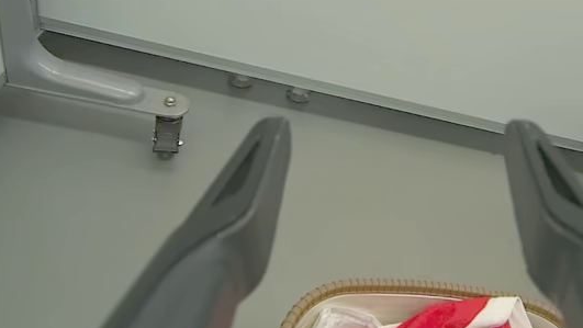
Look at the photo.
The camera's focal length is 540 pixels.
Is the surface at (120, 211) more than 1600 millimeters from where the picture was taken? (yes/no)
no
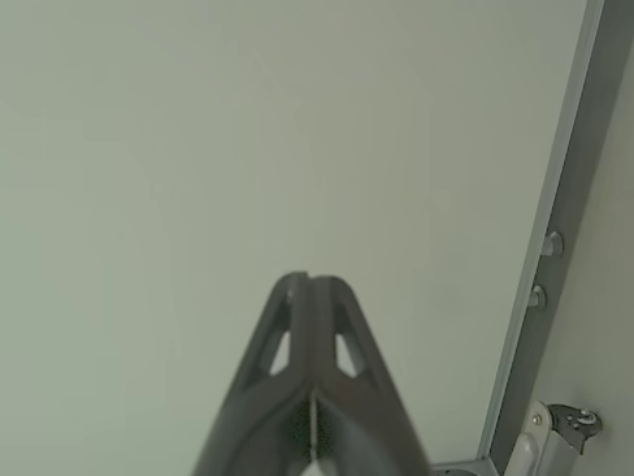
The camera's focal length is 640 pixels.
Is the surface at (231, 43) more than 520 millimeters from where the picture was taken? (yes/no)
yes
